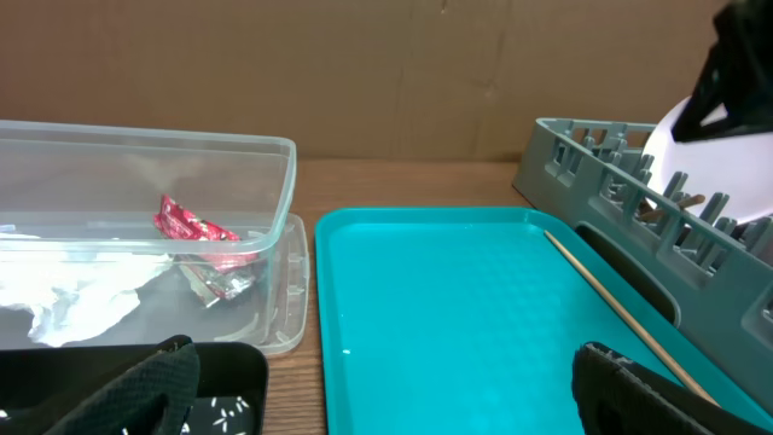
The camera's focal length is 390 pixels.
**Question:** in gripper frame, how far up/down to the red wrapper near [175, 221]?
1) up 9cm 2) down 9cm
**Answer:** 2

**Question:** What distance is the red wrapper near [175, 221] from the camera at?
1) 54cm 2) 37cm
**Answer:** 2

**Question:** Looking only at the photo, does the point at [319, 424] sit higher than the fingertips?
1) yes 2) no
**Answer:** 2

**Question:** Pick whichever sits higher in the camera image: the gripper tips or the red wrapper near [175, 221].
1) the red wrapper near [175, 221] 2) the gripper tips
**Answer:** 1

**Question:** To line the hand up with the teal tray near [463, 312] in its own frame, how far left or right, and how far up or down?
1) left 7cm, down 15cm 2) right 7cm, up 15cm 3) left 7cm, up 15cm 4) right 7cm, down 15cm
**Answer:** 4

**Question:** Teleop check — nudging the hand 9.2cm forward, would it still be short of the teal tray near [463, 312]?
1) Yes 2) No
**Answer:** 1

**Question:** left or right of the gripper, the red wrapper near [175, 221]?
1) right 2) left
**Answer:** 2

